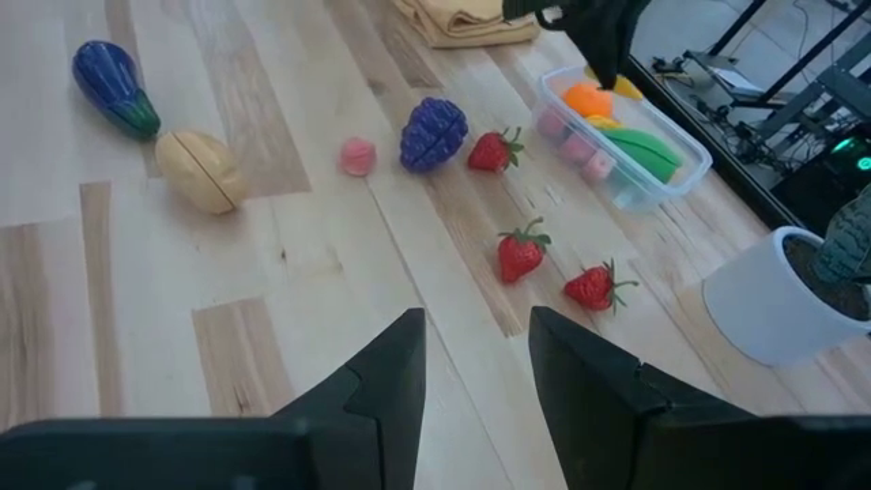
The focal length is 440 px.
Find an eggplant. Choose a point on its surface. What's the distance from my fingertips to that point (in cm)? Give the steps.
Where the fingertips would meet: at (479, 323), depth: about 10.9 cm
Eggplant: at (112, 83), depth: about 28.1 cm
Forward = object depth - fingertip depth = 28.1 - 10.9 = 17.2 cm
Right of the fingertips: about -21.8 cm
Down from the fingertips: about -12.4 cm
Total distance = sqrt(forward^2 + right^2 + down^2) = sqrt(17.2^2 + (-21.8)^2 + (-12.4)^2) = 30.4 cm
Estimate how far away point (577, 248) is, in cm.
37.7
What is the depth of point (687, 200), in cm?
48.3
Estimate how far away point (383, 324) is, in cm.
27.5
